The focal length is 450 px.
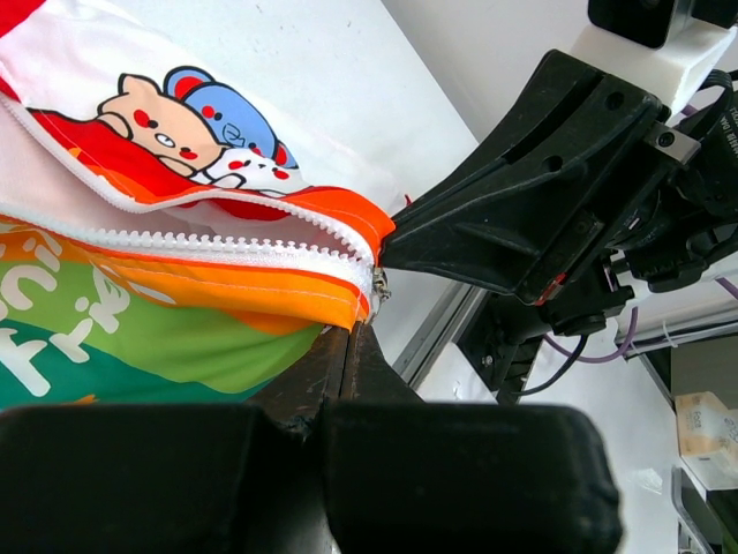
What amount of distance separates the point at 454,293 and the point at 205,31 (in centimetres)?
37.0

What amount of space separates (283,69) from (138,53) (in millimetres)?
171

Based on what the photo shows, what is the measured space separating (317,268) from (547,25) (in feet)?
2.140

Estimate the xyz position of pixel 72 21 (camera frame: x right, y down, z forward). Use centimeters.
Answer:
(-20.8, -18.2, 31.5)

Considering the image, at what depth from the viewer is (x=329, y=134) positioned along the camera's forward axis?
0.488 m

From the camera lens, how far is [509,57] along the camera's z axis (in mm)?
679

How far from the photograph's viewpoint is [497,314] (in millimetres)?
540

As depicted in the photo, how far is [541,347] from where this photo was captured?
615mm

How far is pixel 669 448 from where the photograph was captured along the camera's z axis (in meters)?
0.773

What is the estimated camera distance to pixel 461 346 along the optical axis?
487 mm

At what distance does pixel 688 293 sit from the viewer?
2.336ft

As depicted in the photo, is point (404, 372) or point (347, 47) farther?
point (347, 47)

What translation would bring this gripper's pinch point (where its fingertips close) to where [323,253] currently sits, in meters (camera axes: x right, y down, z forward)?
(-0.010, -0.026, 0.011)

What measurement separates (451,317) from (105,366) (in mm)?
351

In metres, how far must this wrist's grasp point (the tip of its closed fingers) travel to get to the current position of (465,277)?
0.079

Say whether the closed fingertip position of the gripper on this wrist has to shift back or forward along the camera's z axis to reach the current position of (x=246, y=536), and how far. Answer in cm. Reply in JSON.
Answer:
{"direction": "back", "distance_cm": 10.7}

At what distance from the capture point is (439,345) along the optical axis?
0.471 metres

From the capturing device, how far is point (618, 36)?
19.5 centimetres

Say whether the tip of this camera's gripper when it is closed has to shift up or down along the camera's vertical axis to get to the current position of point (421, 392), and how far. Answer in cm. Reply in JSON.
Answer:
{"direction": "down", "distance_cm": 8.9}

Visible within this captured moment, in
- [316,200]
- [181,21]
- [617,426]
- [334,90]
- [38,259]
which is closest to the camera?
[316,200]

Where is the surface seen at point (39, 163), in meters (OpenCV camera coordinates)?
(-0.209, -0.075, 0.284)

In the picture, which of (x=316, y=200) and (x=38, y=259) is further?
(x=38, y=259)

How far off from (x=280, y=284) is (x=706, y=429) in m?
0.922

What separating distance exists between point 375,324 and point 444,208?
25.6 centimetres

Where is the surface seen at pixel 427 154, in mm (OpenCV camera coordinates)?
(78, -169, 603)

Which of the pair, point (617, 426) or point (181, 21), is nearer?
point (181, 21)

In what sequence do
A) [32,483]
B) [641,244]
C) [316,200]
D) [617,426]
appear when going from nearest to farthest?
[32,483] < [316,200] < [641,244] < [617,426]
